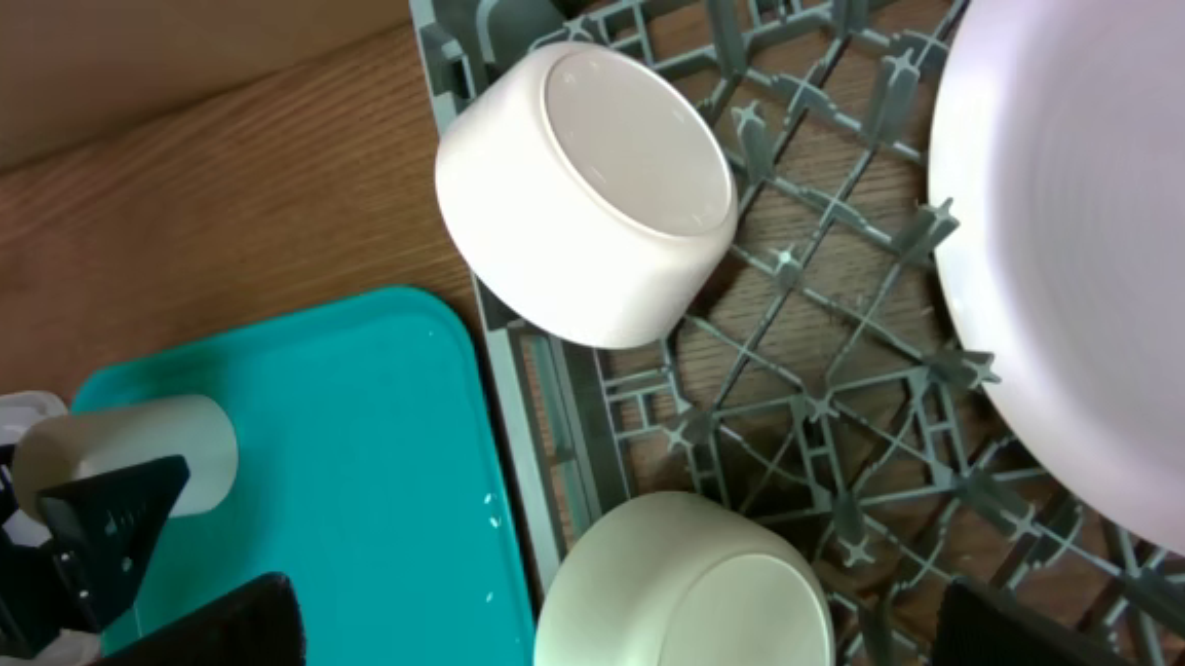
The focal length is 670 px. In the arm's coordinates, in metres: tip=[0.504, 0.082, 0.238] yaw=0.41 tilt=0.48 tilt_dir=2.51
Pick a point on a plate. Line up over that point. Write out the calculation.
Plate: pixel (1103, 165)
Spot straight below the gripper: (739, 434)
Offset right in the picture ~ 0.128 m
Offset up in the picture ~ 0.104 m
Picture right, in the arm's axes = (cos(yaw), sin(yaw)) = (cos(0.41), sin(0.41)) = (0.917, 0.399)
Picture up, in the arm's axes = (-sin(yaw), cos(yaw)) = (-0.399, 0.917)
Move = offset right * picture right + offset up * picture up = 0.128 * (0.917, 0.399) + 0.104 * (-0.399, 0.917) = (0.076, 0.146) m
Goal = tip + move = (0.504, 0.082) + (0.076, 0.146) = (0.580, 0.228) m
Distance to move = sqrt(0.076**2 + 0.146**2) = 0.165 m
Lined up to begin with (within 0.02 m)? 0.165 >= 0.02, so no
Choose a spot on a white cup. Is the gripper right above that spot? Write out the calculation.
White cup: pixel (584, 175)
Spot straight below the gripper: (739, 434)
Offset right in the picture ~ -0.040 m
Offset up in the picture ~ 0.093 m
Picture right, in the arm's axes = (cos(yaw), sin(yaw)) = (cos(0.41), sin(0.41)) = (0.917, 0.399)
Picture up, in the arm's axes = (-sin(yaw), cos(yaw)) = (-0.399, 0.917)
Move = offset right * picture right + offset up * picture up = -0.040 * (0.917, 0.399) + 0.093 * (-0.399, 0.917) = (-0.074, 0.069) m
Goal = tip + move = (0.504, 0.082) + (-0.074, 0.069) = (0.430, 0.151) m
Distance to move = sqrt((-0.074)**2 + 0.069**2) = 0.101 m
Lined up (within 0.02 m)? 0.101 >= 0.02, so no
